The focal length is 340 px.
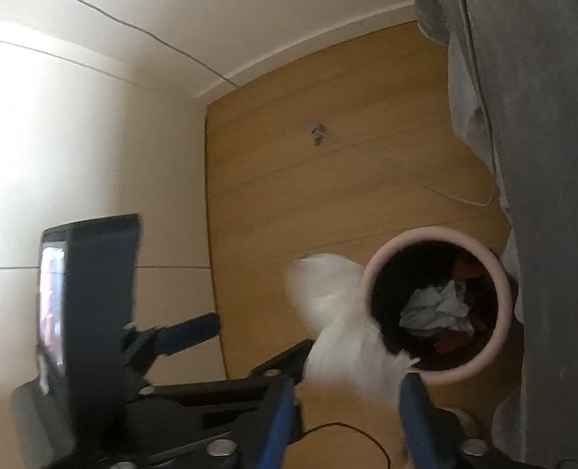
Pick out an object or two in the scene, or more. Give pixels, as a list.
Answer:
- blurred wad [344,327]

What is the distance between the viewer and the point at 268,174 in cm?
75.3

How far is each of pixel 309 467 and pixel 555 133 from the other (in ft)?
2.475

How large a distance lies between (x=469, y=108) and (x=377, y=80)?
38.9 centimetres

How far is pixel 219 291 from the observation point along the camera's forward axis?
0.789 metres

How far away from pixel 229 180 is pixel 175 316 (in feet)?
1.131

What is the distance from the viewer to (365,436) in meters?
0.553

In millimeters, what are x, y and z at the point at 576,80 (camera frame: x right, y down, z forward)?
(88, -58, 72)

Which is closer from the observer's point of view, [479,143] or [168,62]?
[479,143]

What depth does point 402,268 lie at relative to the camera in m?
0.422

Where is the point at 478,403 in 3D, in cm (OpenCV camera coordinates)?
(31.9, 28.1, 45.4)

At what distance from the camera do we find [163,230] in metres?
0.717

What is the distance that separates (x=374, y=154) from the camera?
62.5 centimetres

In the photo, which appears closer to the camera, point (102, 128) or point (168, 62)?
point (102, 128)

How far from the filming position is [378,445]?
1.761 feet

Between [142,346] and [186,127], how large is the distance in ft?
2.480

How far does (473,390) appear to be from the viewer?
18.26 inches
